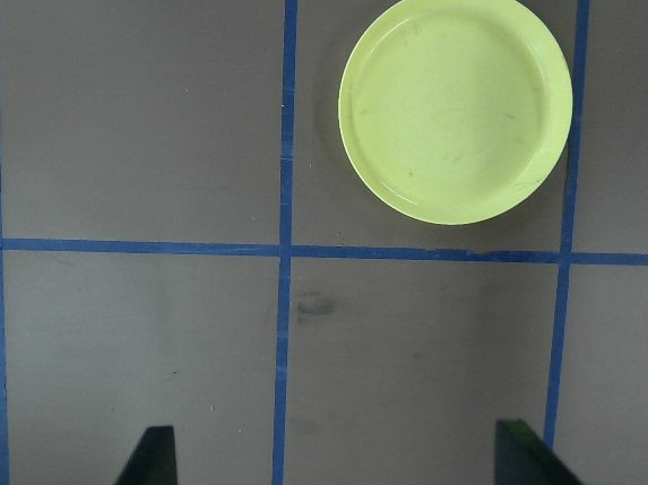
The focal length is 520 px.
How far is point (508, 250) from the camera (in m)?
0.441
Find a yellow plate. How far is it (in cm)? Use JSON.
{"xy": [455, 103], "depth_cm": 42.4}
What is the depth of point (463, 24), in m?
0.415
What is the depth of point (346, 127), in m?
0.418
